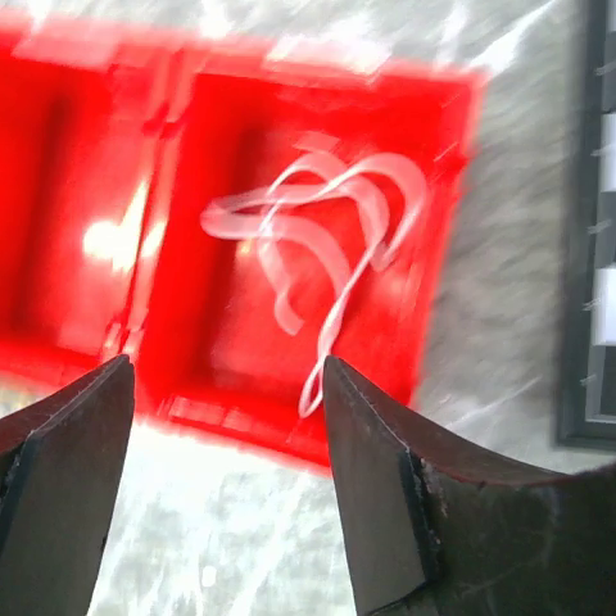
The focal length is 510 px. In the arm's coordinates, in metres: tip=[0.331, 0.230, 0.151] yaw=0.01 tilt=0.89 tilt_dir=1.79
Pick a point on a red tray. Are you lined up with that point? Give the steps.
Red tray: pixel (26, 170)
Going straight down, the gripper lands at: (297, 336)
Gap right in the picture: about -0.156 m
Gap up in the picture: about 0.096 m
Picture right, in the arm's axes = (cos(yaw), sin(yaw)) = (cos(0.01), sin(0.01)) = (1.000, 0.010)
Picture up, in the arm's axes = (-sin(yaw), cos(yaw)) = (-0.010, 1.000)
Move = gap right * picture right + gap up * picture up = -0.156 * (1.000, 0.010) + 0.096 * (-0.010, 1.000) = (-0.157, 0.094) m
New position = tip + move = (0.331, 0.230) + (-0.157, 0.094) = (0.174, 0.324) m
Length of the move = sqrt((-0.157)^2 + 0.094^2) = 0.183 m
Lined up (within 0.02 m)? 0.183 >= 0.02, so no
